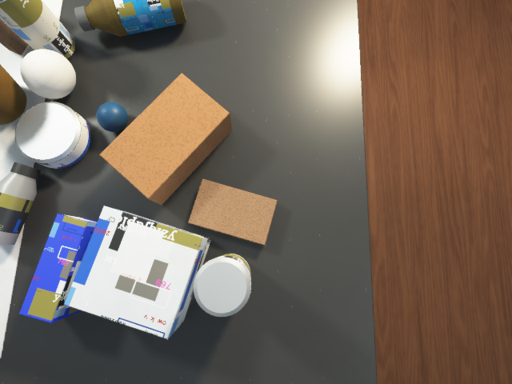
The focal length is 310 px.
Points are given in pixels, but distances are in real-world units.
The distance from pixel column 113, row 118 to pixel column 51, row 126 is 79 mm.
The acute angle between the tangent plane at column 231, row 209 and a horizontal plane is 0 deg.
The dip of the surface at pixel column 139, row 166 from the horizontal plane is 0 deg.
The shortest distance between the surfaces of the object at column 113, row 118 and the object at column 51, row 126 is 19 mm.
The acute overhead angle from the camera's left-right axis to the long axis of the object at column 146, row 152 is 49 deg.
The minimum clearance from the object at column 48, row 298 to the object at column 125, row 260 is 16 mm.
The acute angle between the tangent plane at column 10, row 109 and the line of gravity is 11 deg.
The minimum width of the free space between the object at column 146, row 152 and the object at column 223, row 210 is 21 mm.
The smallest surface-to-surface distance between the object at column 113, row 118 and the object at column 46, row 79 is 49 mm.
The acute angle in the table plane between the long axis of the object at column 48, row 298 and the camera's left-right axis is 75 deg.
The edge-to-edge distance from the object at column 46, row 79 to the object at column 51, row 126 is 8 mm.
